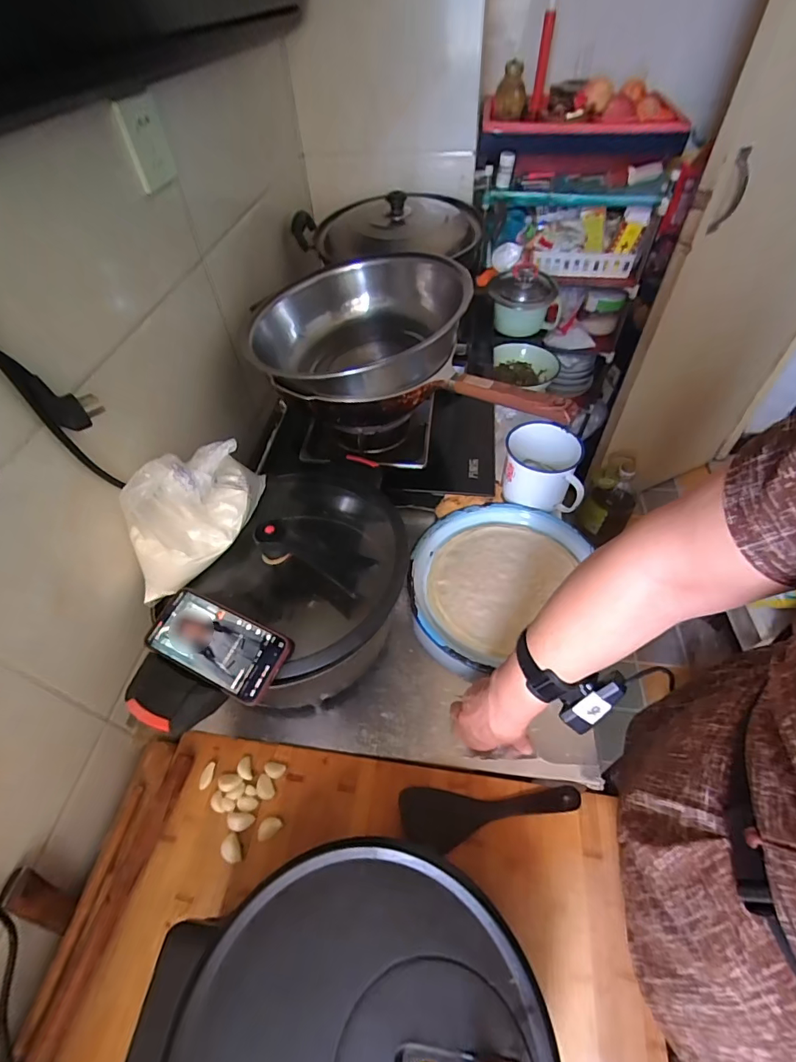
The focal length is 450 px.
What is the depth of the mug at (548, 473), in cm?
80.0
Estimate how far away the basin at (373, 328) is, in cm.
72.7
